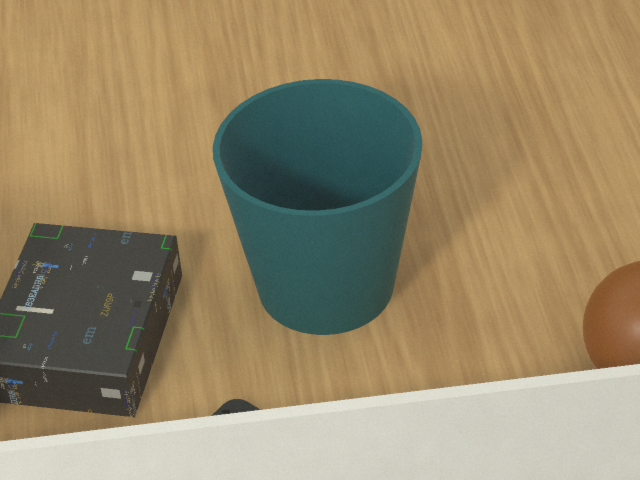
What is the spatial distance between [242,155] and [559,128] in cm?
18.6

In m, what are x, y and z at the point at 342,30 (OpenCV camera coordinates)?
(0.012, -0.113, 0.882)

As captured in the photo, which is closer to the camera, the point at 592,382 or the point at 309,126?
the point at 592,382

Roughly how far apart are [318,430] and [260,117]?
17.2 cm

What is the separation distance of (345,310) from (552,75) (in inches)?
8.29

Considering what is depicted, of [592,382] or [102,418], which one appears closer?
[592,382]

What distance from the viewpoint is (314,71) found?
857 mm

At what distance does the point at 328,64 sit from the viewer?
2.825ft

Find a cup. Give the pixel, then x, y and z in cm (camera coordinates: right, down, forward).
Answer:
(315, 170), at (-0.2, -3.1, 74.0)

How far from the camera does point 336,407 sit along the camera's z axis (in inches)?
23.31

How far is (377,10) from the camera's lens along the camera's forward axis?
89.4 centimetres

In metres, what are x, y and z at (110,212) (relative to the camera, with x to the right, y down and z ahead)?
(-0.101, -0.013, 0.785)

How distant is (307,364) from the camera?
709mm

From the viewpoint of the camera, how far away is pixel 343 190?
74.4cm

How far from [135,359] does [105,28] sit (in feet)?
0.889

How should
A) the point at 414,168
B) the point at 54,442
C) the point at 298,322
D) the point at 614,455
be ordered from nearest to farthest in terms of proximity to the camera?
the point at 54,442 → the point at 614,455 → the point at 414,168 → the point at 298,322

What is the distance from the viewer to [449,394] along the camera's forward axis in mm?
594

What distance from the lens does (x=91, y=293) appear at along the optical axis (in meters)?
0.708
